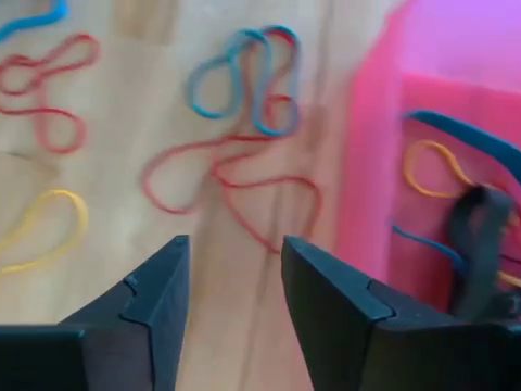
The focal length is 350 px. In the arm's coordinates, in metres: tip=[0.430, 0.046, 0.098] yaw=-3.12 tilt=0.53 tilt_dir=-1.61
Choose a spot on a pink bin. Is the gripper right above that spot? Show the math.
Pink bin: pixel (462, 60)
Where the gripper would land: (221, 254)
Error right in the image ≈ 0.166 m
Error up in the image ≈ 0.131 m
Image right, in the arm's axes = (cos(yaw), sin(yaw)) = (cos(-3.12), sin(-3.12)) = (-1.000, -0.022)
Image up, in the arm's axes = (-sin(yaw), cos(yaw)) = (0.022, -1.000)
Move = error right × image right + error up × image up = 0.166 × (-1.000, -0.022) + 0.131 × (0.022, -1.000) = (-0.163, -0.135) m
Target = tip + move = (0.430, 0.046) + (-0.163, -0.135) = (0.267, -0.089) m
Distance to move = √((-0.163)² + (-0.135)²) = 0.212 m
Lined up (within 0.02 m)? 0.212 ≥ 0.02, so no
